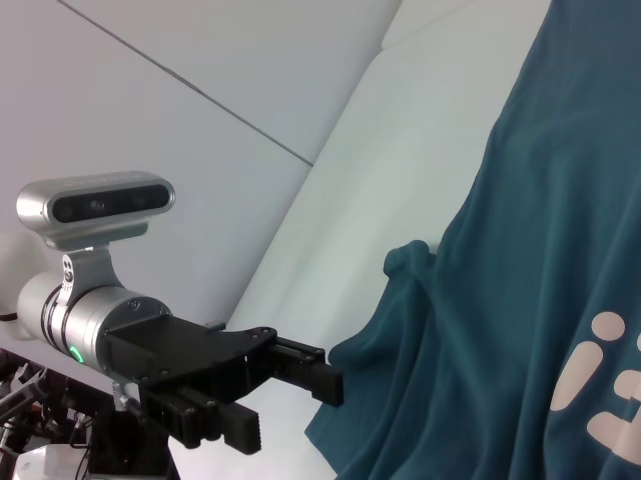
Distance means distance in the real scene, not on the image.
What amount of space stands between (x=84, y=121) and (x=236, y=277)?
27.4 centimetres

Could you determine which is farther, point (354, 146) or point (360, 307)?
point (354, 146)

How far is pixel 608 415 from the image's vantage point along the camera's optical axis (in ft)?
0.850

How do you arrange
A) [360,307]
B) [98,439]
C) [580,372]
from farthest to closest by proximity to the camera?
[98,439] → [360,307] → [580,372]

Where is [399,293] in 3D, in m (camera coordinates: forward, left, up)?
(0.447, -0.054, -0.038)

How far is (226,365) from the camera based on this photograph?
1.056 ft

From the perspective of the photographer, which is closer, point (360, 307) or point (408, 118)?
point (360, 307)

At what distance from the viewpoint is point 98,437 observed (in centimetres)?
165.4

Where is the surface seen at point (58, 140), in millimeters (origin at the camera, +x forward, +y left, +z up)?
(733, 320, 122)

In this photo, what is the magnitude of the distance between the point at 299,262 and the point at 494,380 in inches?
15.63

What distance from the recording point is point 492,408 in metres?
0.314

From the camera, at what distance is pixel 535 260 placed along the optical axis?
34.7 cm

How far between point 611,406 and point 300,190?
0.617m

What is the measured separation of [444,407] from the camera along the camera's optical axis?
346 millimetres

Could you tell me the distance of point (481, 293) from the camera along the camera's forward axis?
369 millimetres

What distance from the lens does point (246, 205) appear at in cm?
82.7

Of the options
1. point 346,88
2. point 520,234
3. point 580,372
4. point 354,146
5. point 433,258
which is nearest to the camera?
point 580,372

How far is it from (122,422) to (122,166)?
43.77 inches

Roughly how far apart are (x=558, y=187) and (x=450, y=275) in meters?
0.087

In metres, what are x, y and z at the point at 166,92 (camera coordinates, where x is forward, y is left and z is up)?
(0.772, 0.202, 0.190)

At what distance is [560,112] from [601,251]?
12.9cm

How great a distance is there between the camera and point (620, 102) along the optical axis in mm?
355
